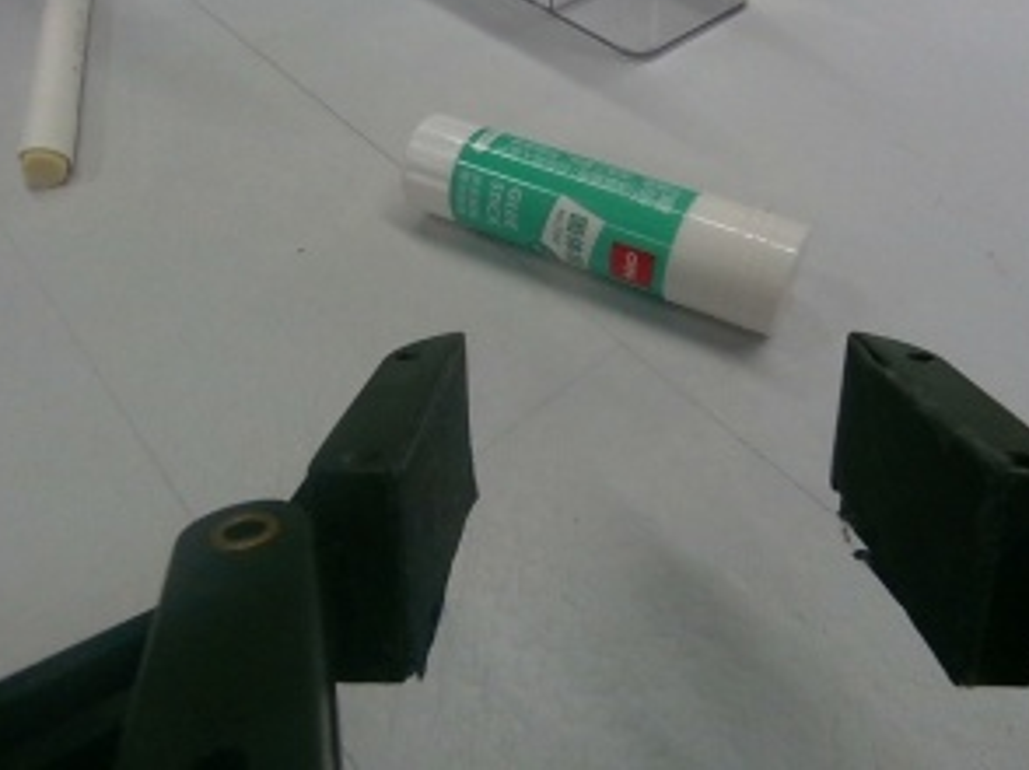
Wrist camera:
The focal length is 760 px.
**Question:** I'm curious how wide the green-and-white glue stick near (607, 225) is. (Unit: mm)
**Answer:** Around 24 mm across.

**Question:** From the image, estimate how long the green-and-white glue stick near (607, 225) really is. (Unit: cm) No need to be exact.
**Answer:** Roughly 10 cm.

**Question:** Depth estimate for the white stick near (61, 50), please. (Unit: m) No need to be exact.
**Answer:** Its depth is about 0.24 m.

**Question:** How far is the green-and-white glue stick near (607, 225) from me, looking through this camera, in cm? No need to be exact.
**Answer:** 17 cm or so.

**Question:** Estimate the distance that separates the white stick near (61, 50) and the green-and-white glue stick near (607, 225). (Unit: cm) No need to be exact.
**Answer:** 20 cm

